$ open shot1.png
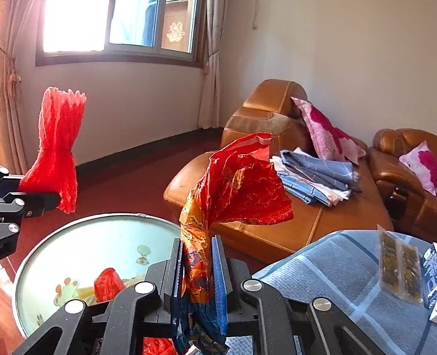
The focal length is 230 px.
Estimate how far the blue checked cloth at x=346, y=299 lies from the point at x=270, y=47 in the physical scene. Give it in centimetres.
271 cm.
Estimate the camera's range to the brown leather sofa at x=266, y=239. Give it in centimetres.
76 cm.
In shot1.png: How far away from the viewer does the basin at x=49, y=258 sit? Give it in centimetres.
21 cm.
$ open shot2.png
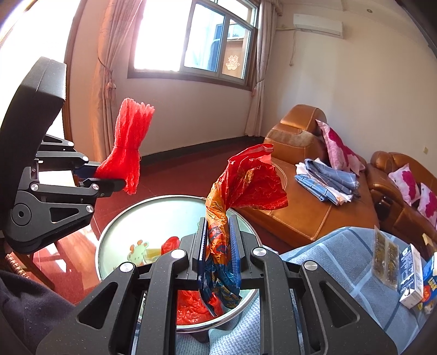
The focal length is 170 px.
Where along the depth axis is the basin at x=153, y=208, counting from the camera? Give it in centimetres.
27 cm.
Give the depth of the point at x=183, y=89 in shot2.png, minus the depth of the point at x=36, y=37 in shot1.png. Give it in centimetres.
69 cm.
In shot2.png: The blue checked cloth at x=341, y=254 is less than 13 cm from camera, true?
No.
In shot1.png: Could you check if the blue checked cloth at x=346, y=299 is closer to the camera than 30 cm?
Yes.
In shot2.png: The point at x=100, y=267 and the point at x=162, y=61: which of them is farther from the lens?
The point at x=162, y=61.
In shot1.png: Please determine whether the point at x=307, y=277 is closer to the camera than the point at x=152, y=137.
Yes.
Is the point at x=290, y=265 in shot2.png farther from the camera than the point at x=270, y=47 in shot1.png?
No.
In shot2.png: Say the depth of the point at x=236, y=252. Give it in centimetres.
8 cm.
